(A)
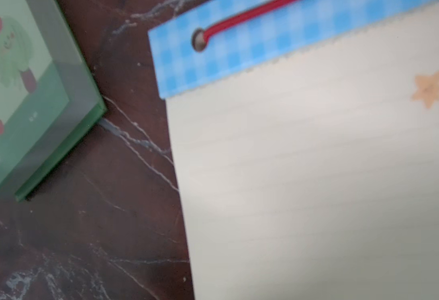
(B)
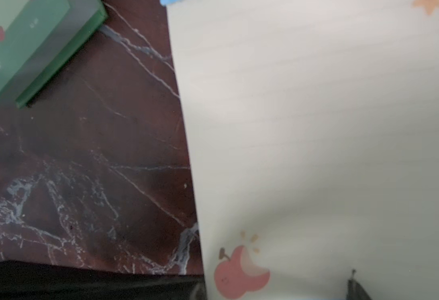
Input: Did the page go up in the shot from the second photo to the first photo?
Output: No.
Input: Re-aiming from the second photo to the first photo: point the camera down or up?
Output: Up.
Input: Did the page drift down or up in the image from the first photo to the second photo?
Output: Up.
